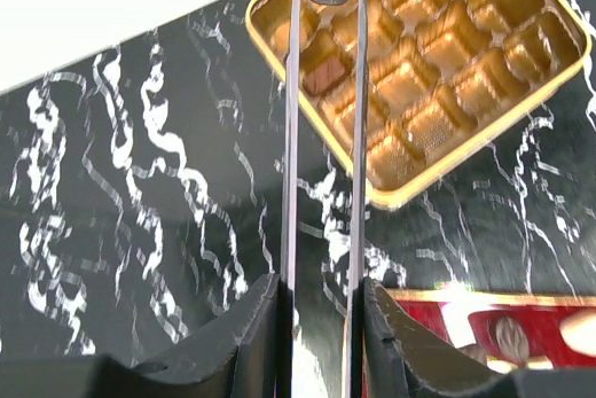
Q: The glossy red tray near (462,317) would end up on which side, left or right, if the picture were turned through 360°?
A: right
Q: Where would the gold tin near (476,39) land, top or bottom, once the image is given a quarter-turn clockwise?
A: bottom
